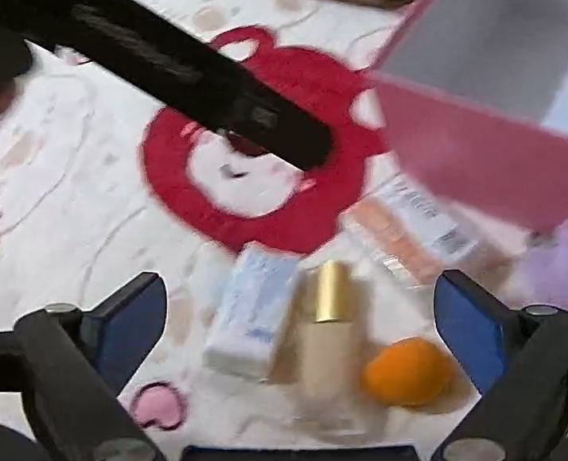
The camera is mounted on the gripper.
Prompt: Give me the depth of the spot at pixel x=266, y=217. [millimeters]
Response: 438 millimeters or so.

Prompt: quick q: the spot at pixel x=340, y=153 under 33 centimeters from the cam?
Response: No

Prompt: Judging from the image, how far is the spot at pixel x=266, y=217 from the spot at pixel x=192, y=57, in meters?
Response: The distance is about 0.288 meters.

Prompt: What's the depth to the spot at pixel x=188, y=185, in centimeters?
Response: The camera is 47.5 centimeters from the spot at pixel x=188, y=185.

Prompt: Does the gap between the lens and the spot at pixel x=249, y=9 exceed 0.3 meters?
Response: Yes

